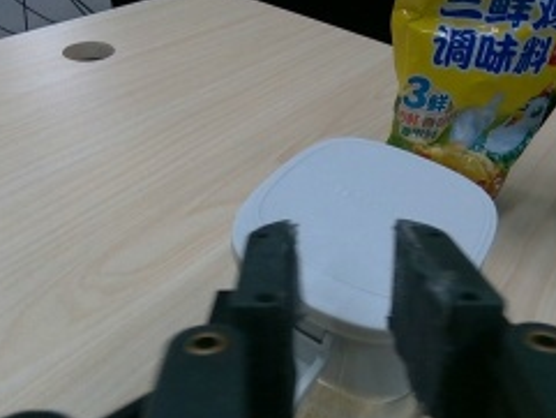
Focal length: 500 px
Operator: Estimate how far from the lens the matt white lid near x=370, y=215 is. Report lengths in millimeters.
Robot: approx. 165 mm
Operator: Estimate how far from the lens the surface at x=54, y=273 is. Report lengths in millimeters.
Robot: approx. 283 mm
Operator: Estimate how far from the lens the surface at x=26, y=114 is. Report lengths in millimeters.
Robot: approx. 409 mm
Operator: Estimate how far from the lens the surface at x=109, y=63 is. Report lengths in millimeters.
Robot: approx. 489 mm
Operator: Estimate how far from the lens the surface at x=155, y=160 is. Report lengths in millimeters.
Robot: approx. 371 mm
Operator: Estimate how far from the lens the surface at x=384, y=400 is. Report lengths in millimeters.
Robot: approx. 164 mm
